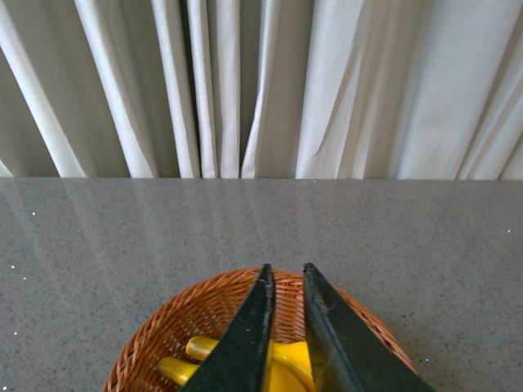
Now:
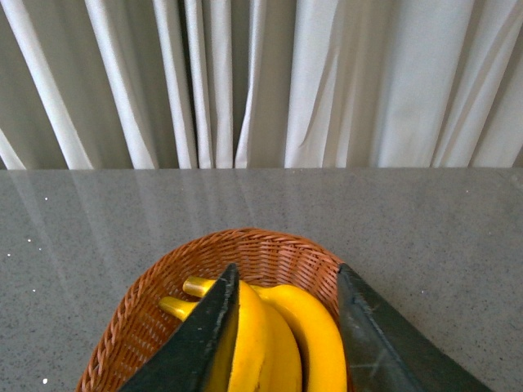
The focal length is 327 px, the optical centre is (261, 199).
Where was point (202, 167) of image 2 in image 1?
[205, 176]
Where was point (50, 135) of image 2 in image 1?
[38, 140]
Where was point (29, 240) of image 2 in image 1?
[13, 267]
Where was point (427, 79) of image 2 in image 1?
[462, 85]
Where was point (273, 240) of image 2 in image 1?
[290, 284]
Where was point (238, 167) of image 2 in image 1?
[244, 177]
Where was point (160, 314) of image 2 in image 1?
[159, 377]
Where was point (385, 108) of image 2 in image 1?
[410, 115]
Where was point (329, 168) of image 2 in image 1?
[345, 180]
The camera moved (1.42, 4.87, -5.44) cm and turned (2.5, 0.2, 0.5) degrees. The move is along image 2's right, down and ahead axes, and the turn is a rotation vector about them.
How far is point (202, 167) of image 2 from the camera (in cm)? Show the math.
Same point in image 1: (205, 176)
Lens distortion: small
Corrected for the turn = (205, 176) rotated by (-2.5, -0.2, -0.5) degrees = (204, 191)
Shift in y = 191 - 167 = 24 px
Pixels from centre = 191 - 199 = -8 px
Depth = (focal length * move down - pixels from centre * move ahead) / shift = (327 * 4.87 - (-8) * (-5.44)) / 24 = (1592.49 - 43.52) / 24 = 1548.97 / 24 = 64.5 cm
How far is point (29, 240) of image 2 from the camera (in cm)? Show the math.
Same point in image 1: (13, 267)
Lens distortion: small
Corrected for the turn = (13, 267) rotated by (-2.5, -0.2, -0.5) degrees = (9, 284)
Shift in y = 284 - 240 = 44 px
Pixels from centre = 284 - 199 = 85 px
Depth = (focal length * move down - pixels from centre * move ahead) / shift = (327 * 4.87 - 85 * (-5.44)) / 44 = (1592.49 - (-462.4)) / 44 = 2054.89 / 44 = 46.7 cm
